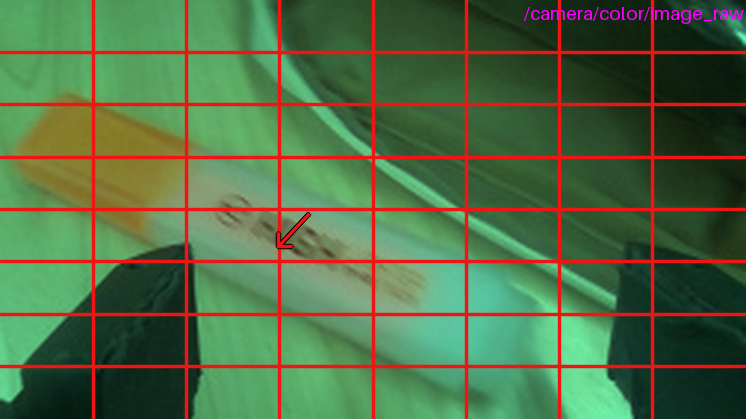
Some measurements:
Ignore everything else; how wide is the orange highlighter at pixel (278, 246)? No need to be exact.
~22 mm.
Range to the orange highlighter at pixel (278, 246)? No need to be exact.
~132 mm.
